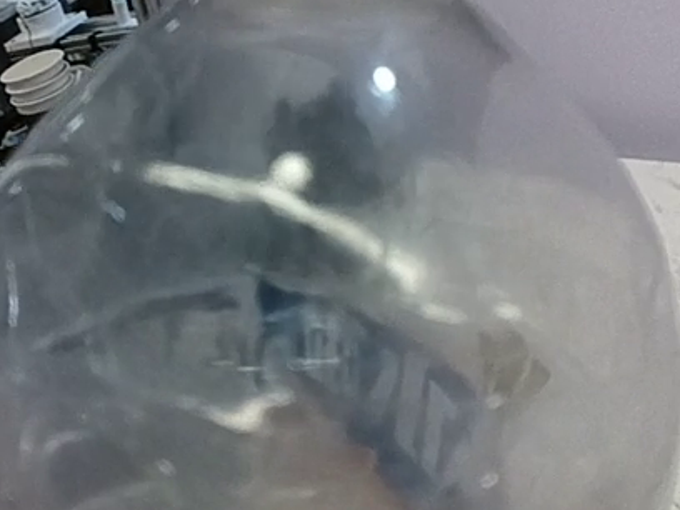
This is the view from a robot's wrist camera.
The depth at pixel (624, 180) is 55.0 centimeters.
The depth at pixel (642, 75) is 57.3 centimeters.
The depth at pixel (595, 39) is 56.0 centimeters.
The depth at pixel (30, 2) is 103.0 centimeters.
The depth at pixel (599, 69) is 58.2 centimeters.
The depth at pixel (65, 17) is 109.8 centimeters.
